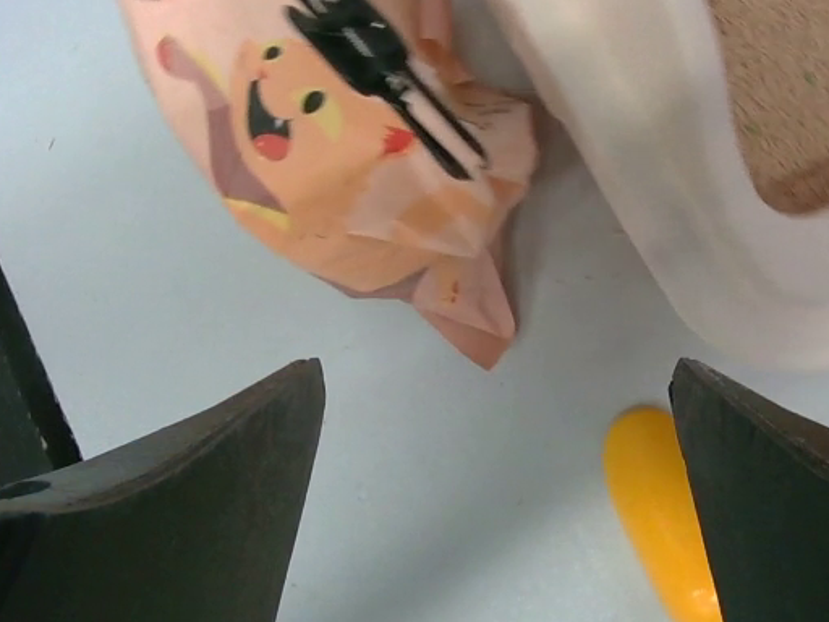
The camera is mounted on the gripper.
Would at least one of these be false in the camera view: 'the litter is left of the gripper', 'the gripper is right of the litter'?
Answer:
yes
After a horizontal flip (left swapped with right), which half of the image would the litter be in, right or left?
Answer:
left
